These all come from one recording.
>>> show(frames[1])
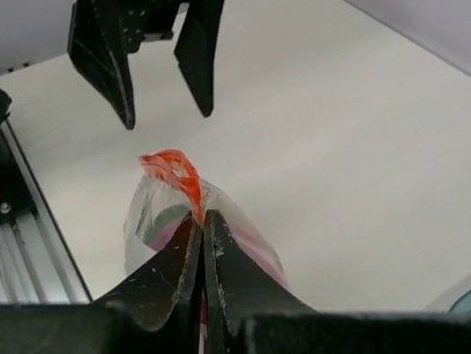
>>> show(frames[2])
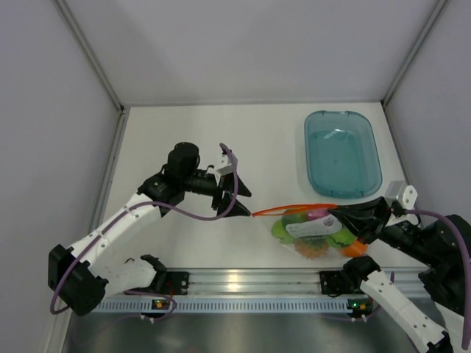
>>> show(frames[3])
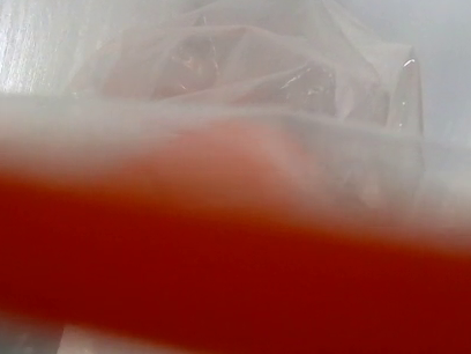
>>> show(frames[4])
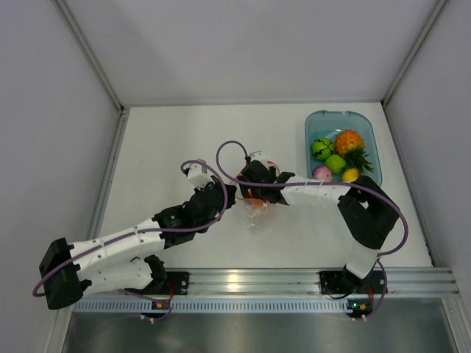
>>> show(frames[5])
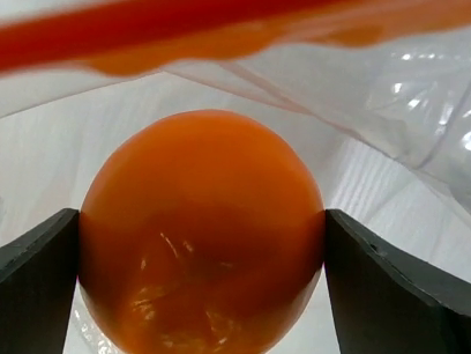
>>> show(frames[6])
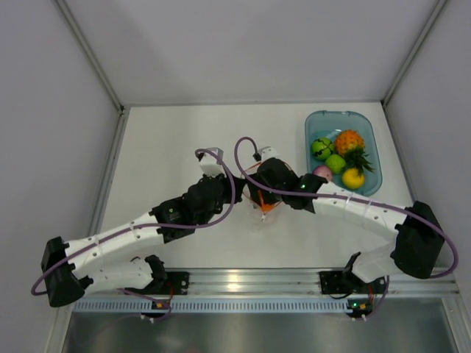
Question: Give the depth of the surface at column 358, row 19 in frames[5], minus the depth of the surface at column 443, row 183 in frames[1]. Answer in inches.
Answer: -15.1

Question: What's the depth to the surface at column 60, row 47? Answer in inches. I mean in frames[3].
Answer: 6.2

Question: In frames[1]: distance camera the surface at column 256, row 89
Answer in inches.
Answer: 29.8

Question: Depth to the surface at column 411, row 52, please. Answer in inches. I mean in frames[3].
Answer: 6.5

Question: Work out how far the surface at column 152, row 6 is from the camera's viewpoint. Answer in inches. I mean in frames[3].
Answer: 6.1

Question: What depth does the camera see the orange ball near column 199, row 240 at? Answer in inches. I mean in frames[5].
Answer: 4.4

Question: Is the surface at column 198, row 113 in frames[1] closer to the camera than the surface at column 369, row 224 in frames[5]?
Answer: No.

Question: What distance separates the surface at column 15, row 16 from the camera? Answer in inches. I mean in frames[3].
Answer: 6.1

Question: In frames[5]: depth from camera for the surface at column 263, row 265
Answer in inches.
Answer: 4.6

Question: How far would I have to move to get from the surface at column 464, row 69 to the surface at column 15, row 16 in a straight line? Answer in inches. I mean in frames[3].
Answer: 6.4

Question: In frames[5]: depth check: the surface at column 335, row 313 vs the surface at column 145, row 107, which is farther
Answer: surface at column 145, row 107

